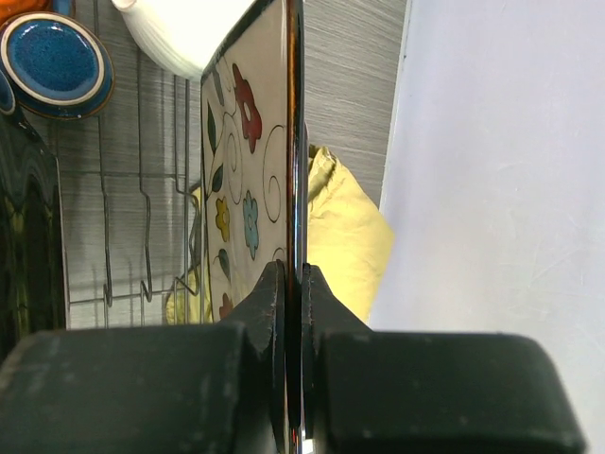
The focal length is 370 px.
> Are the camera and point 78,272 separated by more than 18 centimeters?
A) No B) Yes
B) Yes
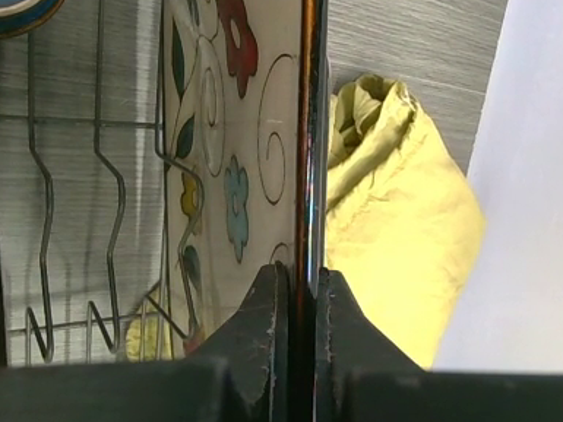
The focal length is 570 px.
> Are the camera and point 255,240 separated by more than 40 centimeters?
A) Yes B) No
B) No
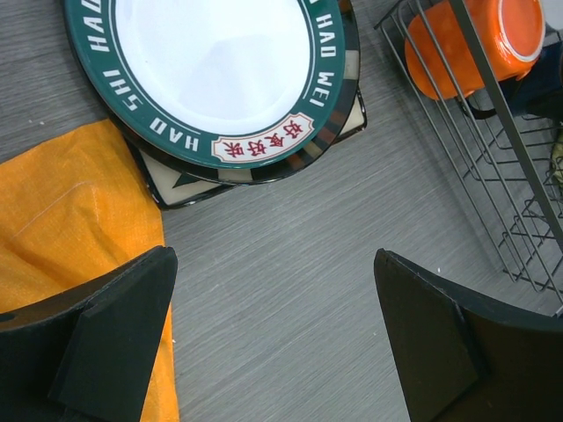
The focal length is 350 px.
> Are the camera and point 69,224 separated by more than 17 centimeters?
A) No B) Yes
B) Yes
